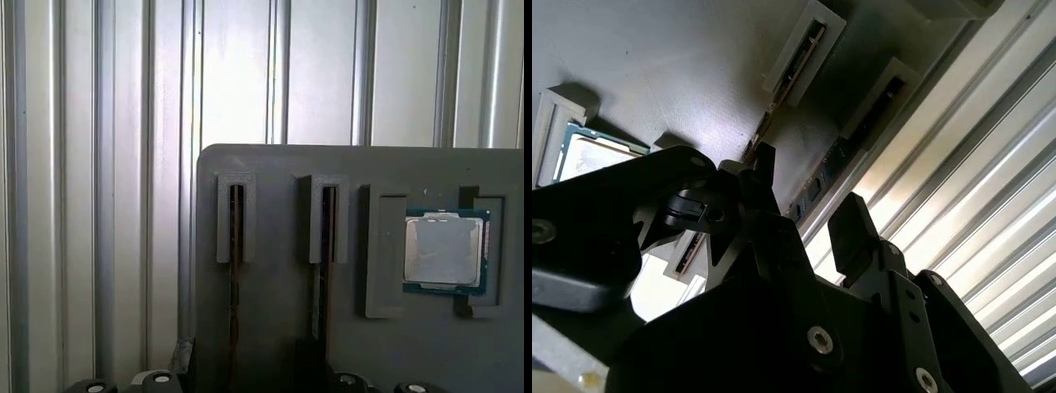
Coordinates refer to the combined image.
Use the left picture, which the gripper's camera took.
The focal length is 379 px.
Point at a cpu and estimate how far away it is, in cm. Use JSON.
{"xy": [445, 250], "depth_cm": 16.2}
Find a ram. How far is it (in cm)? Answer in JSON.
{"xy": [235, 286], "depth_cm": 16.8}
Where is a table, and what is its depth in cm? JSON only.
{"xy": [28, 190], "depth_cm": 17.2}
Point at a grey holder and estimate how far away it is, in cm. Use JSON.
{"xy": [275, 176], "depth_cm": 16.7}
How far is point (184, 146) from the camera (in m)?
0.172
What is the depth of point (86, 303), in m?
0.176
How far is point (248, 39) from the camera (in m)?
0.170
